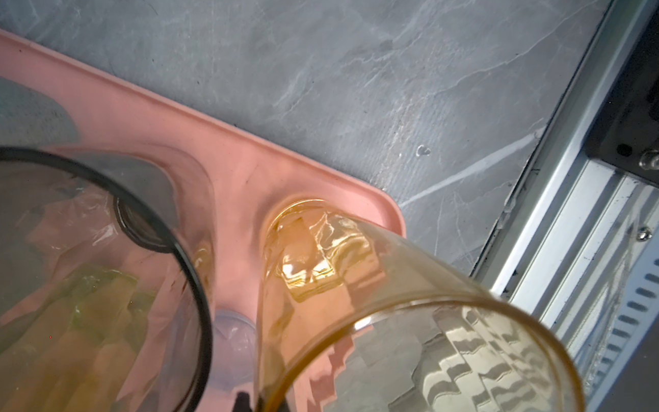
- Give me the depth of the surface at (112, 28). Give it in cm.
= 17.5
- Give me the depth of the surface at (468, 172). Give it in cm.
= 24.6
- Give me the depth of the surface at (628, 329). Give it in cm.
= 30.5
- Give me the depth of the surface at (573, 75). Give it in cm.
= 24.6
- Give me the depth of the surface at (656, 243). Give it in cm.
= 29.0
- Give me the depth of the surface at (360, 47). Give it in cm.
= 21.1
